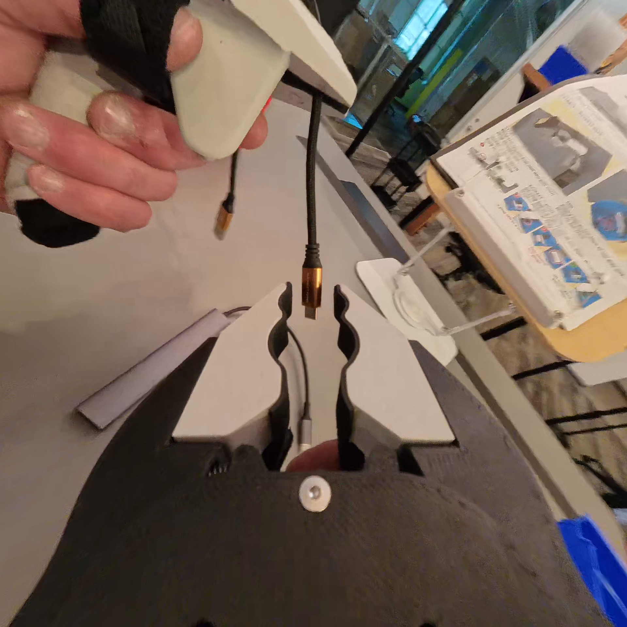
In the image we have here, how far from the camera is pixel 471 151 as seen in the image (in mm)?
370

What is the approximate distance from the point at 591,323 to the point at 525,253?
11.4 centimetres

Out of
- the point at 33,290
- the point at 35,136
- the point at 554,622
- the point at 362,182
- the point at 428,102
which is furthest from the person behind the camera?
the point at 428,102

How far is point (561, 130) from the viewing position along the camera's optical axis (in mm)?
361

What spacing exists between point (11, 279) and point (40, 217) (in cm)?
11.3

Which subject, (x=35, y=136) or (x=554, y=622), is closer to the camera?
(x=554, y=622)

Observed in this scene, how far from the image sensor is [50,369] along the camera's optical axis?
0.553 feet

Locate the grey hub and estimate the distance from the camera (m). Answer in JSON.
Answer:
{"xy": [149, 373], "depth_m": 0.198}

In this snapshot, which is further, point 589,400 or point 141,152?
point 589,400

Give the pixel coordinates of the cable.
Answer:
(310, 169)

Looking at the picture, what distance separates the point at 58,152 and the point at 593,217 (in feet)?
1.71

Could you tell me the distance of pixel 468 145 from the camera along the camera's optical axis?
37.2 centimetres

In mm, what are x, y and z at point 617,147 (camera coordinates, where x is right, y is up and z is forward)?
(404, 221, 350)

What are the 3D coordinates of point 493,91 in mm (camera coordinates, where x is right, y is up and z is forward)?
(2089, 2569, 3046)

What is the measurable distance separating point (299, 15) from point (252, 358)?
117mm

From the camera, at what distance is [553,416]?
261.1 centimetres

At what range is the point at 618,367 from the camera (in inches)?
134.06

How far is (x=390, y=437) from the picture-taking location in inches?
2.52

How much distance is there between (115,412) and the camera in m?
0.17
